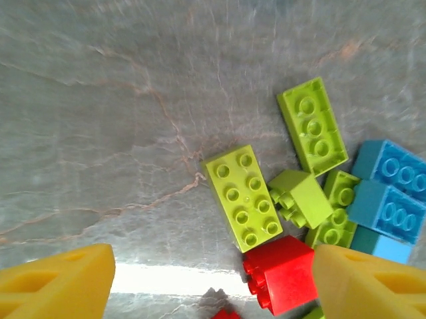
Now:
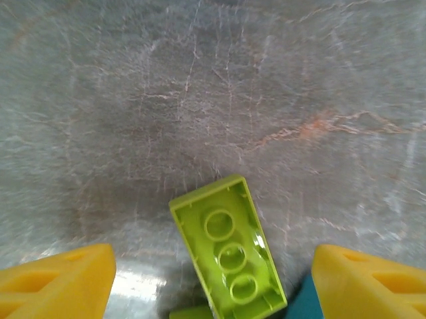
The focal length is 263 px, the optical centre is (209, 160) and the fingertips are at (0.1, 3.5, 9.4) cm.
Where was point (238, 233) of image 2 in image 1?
[316, 115]
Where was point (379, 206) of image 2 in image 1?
[397, 97]
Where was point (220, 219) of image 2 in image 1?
[307, 103]
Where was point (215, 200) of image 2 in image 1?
[304, 90]
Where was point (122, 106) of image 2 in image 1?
[243, 47]
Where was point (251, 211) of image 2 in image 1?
[324, 99]
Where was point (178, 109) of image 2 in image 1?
[271, 46]
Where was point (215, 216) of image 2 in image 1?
[305, 101]
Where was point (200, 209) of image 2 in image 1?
[296, 96]
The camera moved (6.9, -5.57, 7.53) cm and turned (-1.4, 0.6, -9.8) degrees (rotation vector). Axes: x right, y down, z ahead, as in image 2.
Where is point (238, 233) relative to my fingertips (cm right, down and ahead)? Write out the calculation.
In image 1: (316, 115)
Lens distortion: small
Corrected for the turn = (316, 115) rotated by (1.4, -0.6, 9.8) degrees = (320, 127)
Parallax in y = 127 - 233 = -106 px
Pixels from centre = 127 - 160 = -33 px
Depth = (focal length * move down - pixels from centre * move ahead) / parallax = (263 * (-5.57) - (-33) * 7.53) / (-106) = (-1464.91 - (-248.49)) / (-106) = -1216.42 / (-106) = 11.5 cm
Right of the camera = (x - centre x) * depth / focal length = (238 - 209) * 11.5 / 263 = 1.3 cm
Down from the camera = (y - centre y) * depth / focal length = (233 - 160) * 11.5 / 263 = 3.2 cm
Offset = (right, down, depth) - fingertips = (1.3, 3.2, 11.5) - (0.1, 3.5, 9.4) = (1.2, -0.3, 2.1) cm
If I closed now, would that point be between the fingertips? no
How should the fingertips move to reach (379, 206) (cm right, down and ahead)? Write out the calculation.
In image 1: (397, 97)
Lens distortion: small
Corrected for the turn = (397, 97) rotated by (1.4, -0.6, 9.8) degrees = (402, 123)
Parallax in y = 123 - 206 = -83 px
Pixels from centre = 123 - 160 = -37 px
Depth = (focal length * move down - pixels from centre * move ahead) / parallax = (263 * (-5.57) - (-37) * 7.53) / (-83) = (-1464.91 - (-278.61)) / (-83) = -1186.3 / (-83) = 14.3 cm
Right of the camera = (x - centre x) * depth / focal length = (379 - 209) * 14.3 / 263 = 9.2 cm
Down from the camera = (y - centre y) * depth / focal length = (206 - 160) * 14.3 / 263 = 2.5 cm
Offset = (right, down, depth) - fingertips = (9.2, 2.5, 14.3) - (0.1, 3.5, 9.4) = (9.1, -1.0, 4.9) cm
If I closed now, would that point be between the fingertips? no
